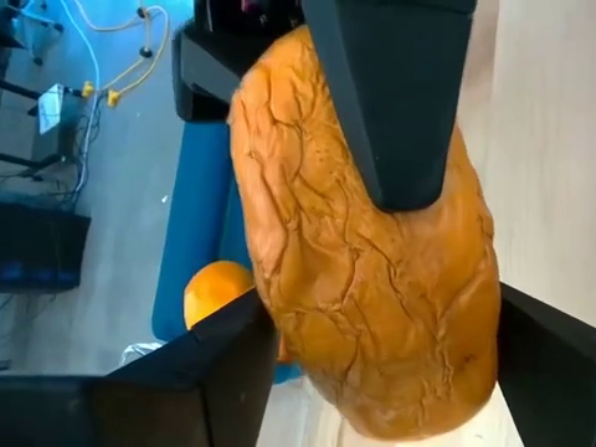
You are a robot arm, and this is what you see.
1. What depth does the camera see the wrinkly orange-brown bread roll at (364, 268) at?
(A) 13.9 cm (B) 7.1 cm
(B)
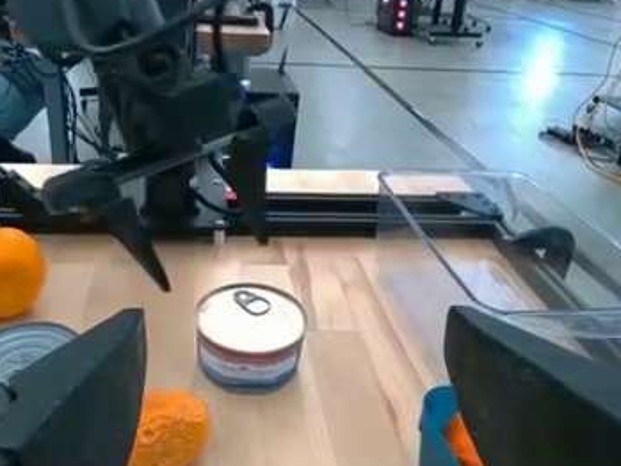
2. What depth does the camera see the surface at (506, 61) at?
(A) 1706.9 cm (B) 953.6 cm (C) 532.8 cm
(C)
